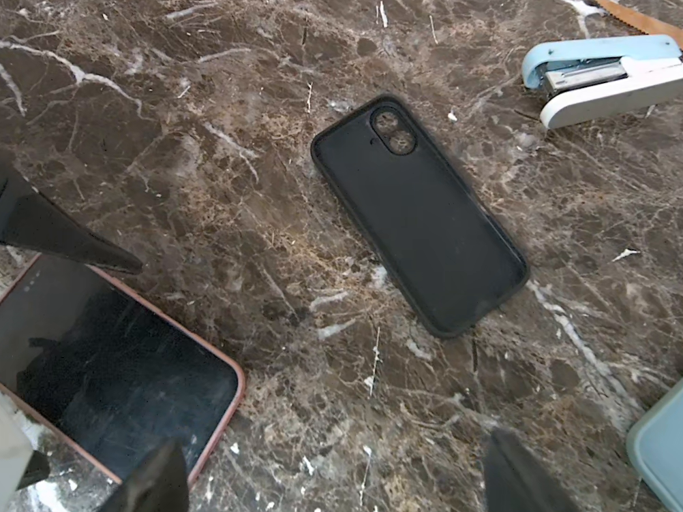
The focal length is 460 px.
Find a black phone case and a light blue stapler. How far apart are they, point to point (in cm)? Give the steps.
Black phone case: pixel (452, 259), depth ≈ 27.8 cm
Light blue stapler: pixel (606, 77), depth ≈ 30.8 cm
Gap in the image plane ≈ 15.7 cm
Depth gap = 30.8 - 27.8 = 3.0 cm
Straight-line distance = √(gap in the image plane² + depth gap²) = √(15.7² + 3.0²) = 16.0 cm
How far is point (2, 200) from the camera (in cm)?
16.6
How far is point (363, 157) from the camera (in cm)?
30.8
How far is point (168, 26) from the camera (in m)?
0.364
